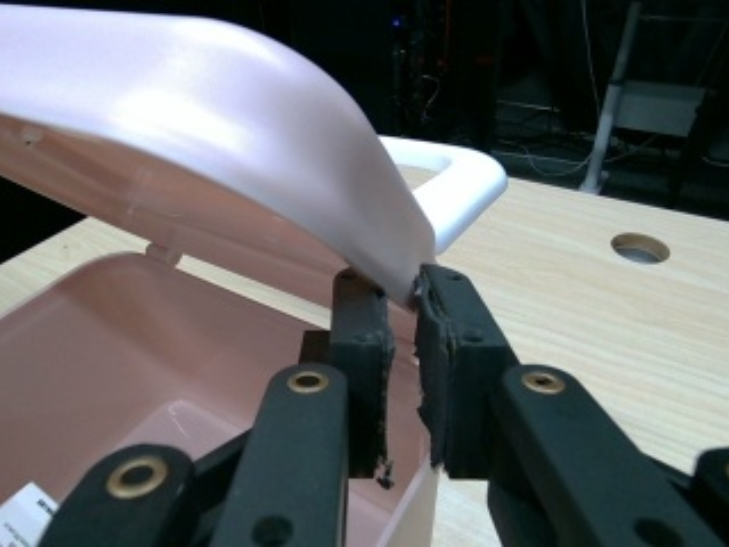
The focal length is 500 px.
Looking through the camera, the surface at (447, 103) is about 208cm away.
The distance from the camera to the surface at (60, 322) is 26cm.
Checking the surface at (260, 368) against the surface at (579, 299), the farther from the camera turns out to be the surface at (579, 299).
